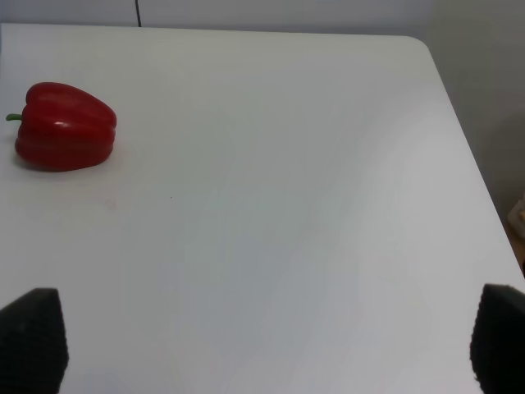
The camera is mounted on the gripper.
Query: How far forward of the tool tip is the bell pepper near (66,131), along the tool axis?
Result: I'd say 34.7 cm.
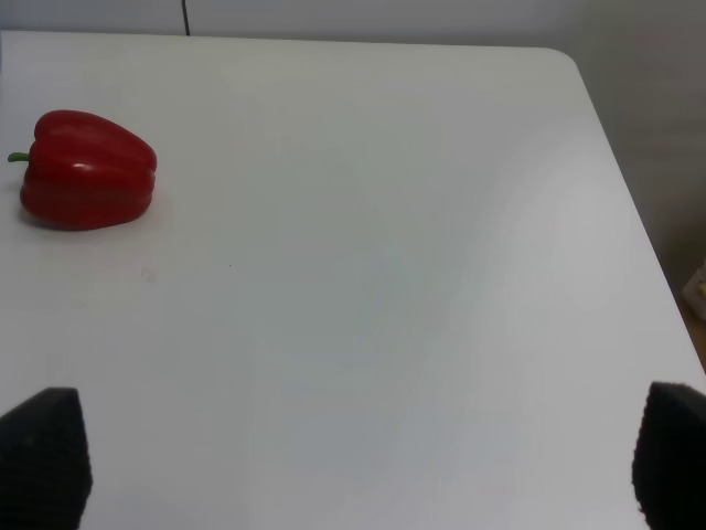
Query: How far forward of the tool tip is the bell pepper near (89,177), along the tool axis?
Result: I'd say 34.7 cm.
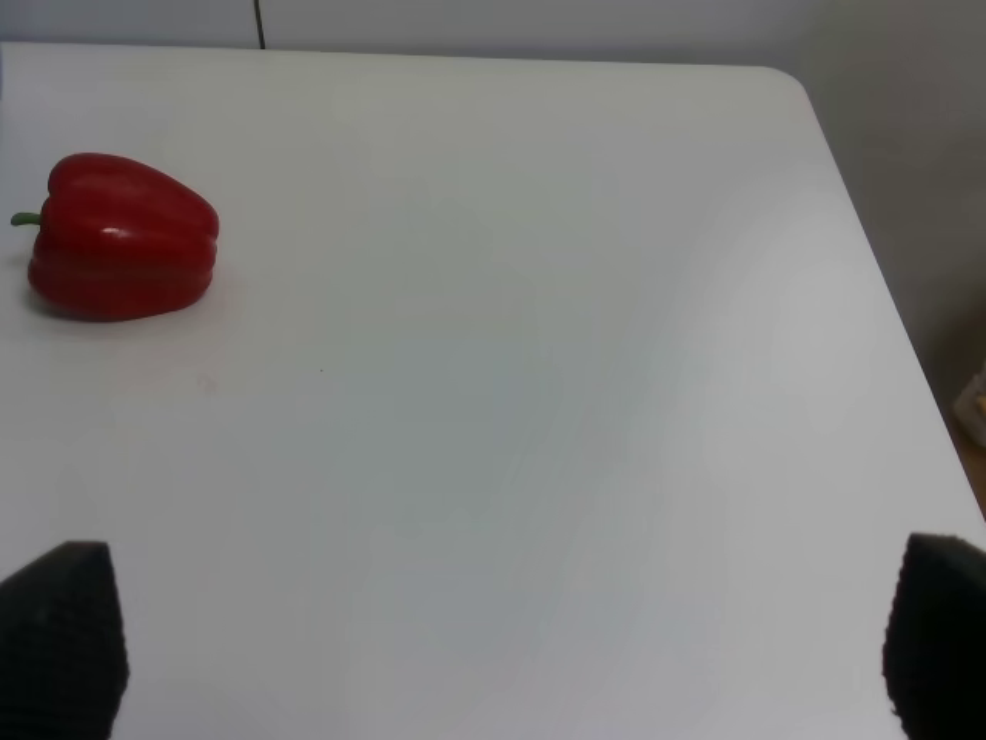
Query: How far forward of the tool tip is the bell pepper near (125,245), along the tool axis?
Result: I'd say 34.7 cm.
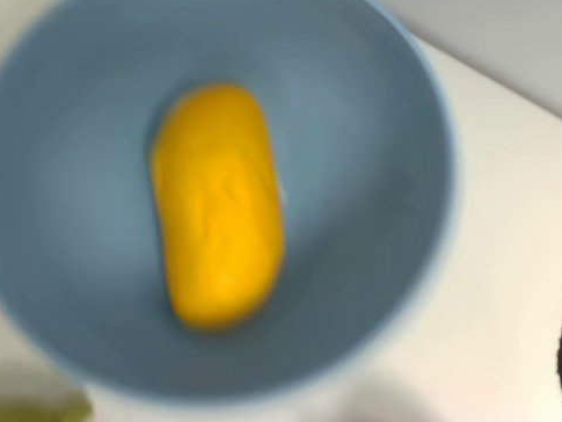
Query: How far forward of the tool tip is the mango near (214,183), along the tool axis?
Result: I'd say 18.8 cm.
